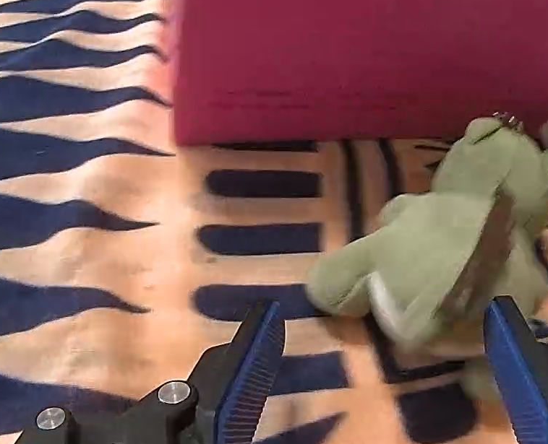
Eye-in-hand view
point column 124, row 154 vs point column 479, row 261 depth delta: 7.3 cm.
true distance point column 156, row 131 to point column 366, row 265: 12.2 cm.
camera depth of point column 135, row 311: 15.6 cm.
